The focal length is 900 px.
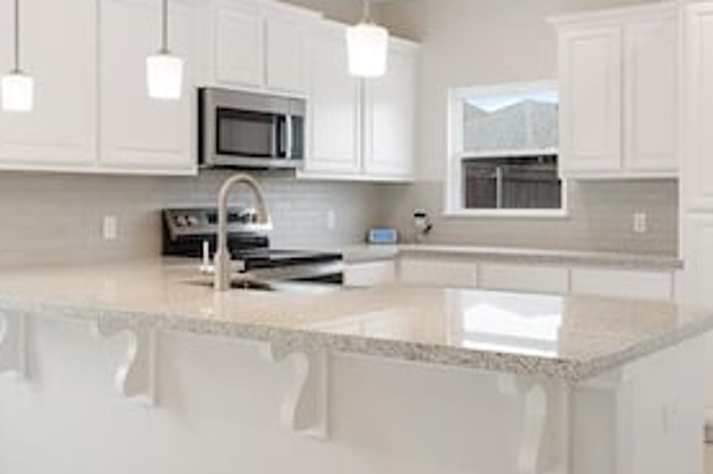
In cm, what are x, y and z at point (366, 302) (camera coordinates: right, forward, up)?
(4, 260, -19)

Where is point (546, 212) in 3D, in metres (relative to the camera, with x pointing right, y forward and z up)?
(1.21, 5.61, 0.16)

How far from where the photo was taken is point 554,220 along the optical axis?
557 centimetres

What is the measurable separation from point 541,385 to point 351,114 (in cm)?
387

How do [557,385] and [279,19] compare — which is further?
[279,19]

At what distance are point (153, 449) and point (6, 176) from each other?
1843 mm

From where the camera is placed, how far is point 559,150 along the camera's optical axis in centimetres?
517

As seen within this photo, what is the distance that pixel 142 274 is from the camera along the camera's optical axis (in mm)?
3696

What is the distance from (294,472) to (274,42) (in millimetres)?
3061

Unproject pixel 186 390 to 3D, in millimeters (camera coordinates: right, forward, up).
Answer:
(-508, 2811, -464)

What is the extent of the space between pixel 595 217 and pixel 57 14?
3.17m

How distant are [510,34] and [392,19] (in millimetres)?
982

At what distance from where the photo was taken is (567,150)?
5.13m

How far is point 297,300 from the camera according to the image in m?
2.67

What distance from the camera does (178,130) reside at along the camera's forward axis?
4.62 metres

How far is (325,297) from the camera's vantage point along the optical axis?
275cm

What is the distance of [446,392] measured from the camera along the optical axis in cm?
222

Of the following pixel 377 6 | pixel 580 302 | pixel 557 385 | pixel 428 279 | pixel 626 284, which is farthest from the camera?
pixel 377 6

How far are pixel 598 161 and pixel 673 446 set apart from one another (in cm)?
294

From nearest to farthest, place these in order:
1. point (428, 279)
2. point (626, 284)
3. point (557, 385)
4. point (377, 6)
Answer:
point (557, 385) → point (626, 284) → point (428, 279) → point (377, 6)

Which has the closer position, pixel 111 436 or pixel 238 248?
pixel 111 436

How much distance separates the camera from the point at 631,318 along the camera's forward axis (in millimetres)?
2242

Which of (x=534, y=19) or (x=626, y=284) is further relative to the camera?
(x=534, y=19)
